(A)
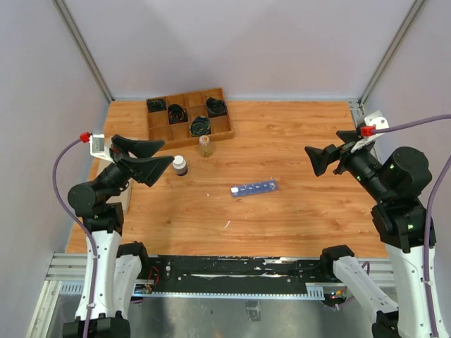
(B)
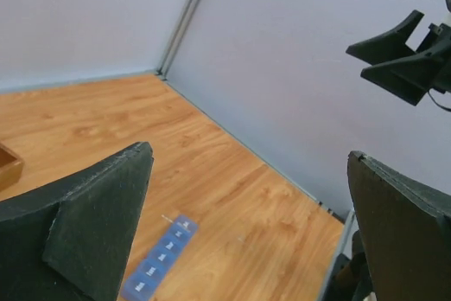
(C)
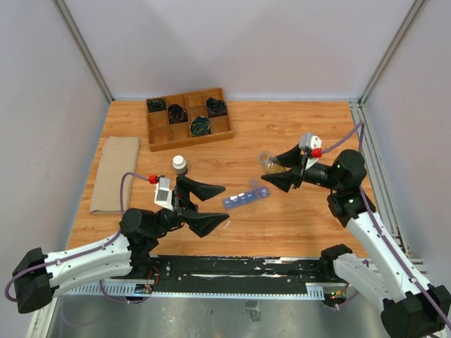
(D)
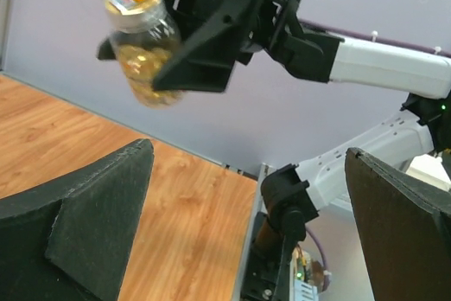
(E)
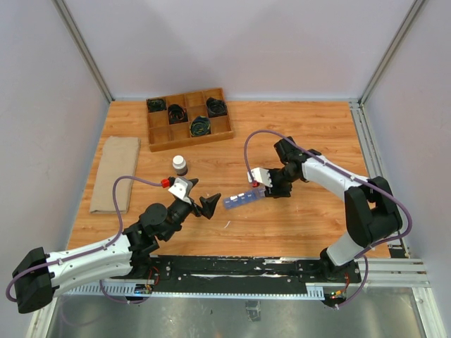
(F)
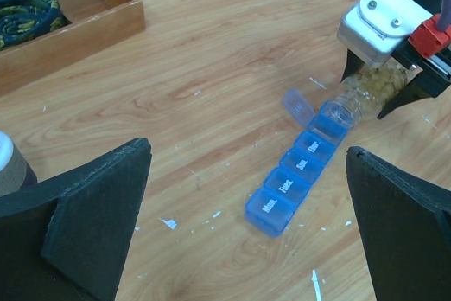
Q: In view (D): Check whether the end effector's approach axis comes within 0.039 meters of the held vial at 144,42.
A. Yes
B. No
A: B. No
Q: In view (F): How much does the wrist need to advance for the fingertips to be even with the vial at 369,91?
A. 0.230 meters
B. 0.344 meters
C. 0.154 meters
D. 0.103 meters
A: C. 0.154 meters
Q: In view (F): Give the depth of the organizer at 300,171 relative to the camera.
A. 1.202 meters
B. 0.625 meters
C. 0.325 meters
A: C. 0.325 meters
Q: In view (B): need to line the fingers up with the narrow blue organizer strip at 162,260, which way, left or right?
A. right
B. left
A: B. left
